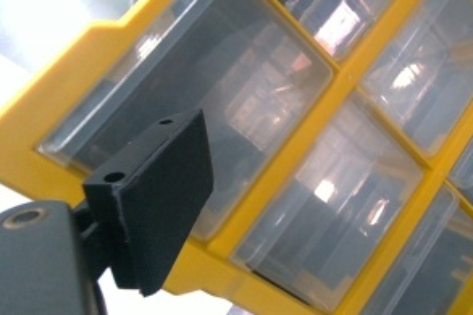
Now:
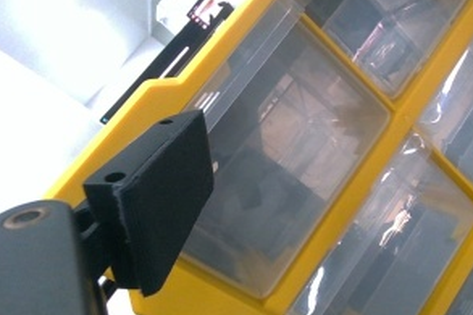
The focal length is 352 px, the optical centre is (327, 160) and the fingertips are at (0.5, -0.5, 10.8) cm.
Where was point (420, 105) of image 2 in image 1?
[364, 66]
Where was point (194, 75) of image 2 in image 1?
[136, 18]
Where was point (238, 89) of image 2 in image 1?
[177, 34]
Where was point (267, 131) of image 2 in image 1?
[208, 81]
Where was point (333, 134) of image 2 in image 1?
[274, 90]
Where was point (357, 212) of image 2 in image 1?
[298, 167]
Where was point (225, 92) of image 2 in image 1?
[164, 36]
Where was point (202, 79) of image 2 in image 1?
[144, 23]
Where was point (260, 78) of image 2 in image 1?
[201, 25]
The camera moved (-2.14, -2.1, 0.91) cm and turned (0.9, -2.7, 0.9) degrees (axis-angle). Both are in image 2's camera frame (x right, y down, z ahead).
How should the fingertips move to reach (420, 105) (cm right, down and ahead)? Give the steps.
Same point in image 1: (364, 66)
Lens distortion: small
Corrected for the turn = (364, 66) rotated by (-0.9, 2.7, -0.9) degrees = (379, 71)
Disparity in x = 379 - 420 = -41 px
Pixels from centre = 379 - 327 = 52 px
Depth = (focal length · move right - pixels from centre · move ahead) / disparity = (352 · (-2.14) - 52 · 0.91) / (-41) = (-753.28 - 47.32) / (-41) = -800.6 / (-41) = 19.5 cm
Right of the camera = (x - centre x) · depth / focal length = (420 - 327) · 19.5 / 352 = 5.2 cm
Down from the camera = (y - centre y) · depth / focal length = (105 - 160) · 19.5 / 352 = -3.0 cm
Offset = (right, down, depth) - fingertips = (5.2, -3.0, 19.5) - (0.5, -0.5, 10.8) = (4.7, -2.5, 8.7) cm
Would the fingertips close on that exact spot? no
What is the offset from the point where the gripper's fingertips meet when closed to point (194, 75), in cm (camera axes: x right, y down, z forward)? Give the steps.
Same point in image 1: (136, 18)
Lens distortion: small
Corrected for the turn = (136, 18) rotated by (-0.9, 2.7, -0.9) degrees = (156, 30)
Disparity in y = 30 - 75 = -45 px
Pixels from centre = 30 - 160 = -130 px
Depth = (focal length · move down - pixels from centre · move ahead) / disparity = (352 · (-2.1) - (-130) · 0.91) / (-45) = (-739.2 - (-118.3)) / (-45) = -620.9 / (-45) = 13.8 cm
Right of the camera = (x - centre x) · depth / focal length = (194 - 327) · 13.8 / 352 = -5.2 cm
Down from the camera = (y - centre y) · depth / focal length = (75 - 160) · 13.8 / 352 = -3.3 cm
Offset = (right, down, depth) - fingertips = (-5.2, -3.3, 13.8) - (0.5, -0.5, 10.8) = (-5.7, -2.8, 3.0) cm
Would the fingertips close on that exact spot? no
